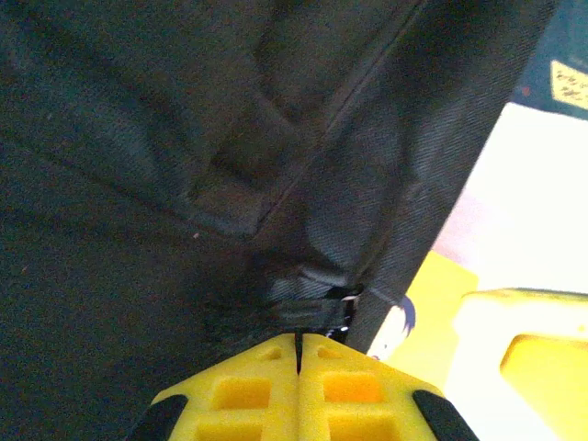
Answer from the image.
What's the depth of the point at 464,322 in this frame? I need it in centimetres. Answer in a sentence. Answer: The point at 464,322 sits 14.4 centimetres from the camera.
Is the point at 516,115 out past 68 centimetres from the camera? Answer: no
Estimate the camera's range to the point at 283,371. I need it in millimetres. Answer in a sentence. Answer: The range from the camera to the point at 283,371 is 72 millimetres.
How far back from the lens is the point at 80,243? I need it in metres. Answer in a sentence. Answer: The z-distance from the camera to the point at 80,243 is 0.109 metres.
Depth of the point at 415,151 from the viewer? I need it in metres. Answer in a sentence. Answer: The distance between the lens and the point at 415,151 is 0.129 metres.
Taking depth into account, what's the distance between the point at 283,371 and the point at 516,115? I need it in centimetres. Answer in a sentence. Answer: The point at 283,371 and the point at 516,115 are 29.4 centimetres apart.
